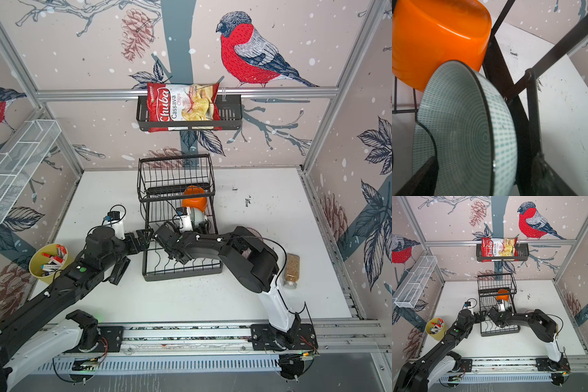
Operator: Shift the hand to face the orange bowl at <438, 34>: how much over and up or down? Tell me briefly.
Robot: Move the gripper 37 mm to the left and 76 mm up.
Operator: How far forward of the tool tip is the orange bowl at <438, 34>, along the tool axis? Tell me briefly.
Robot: Approx. 52 mm.
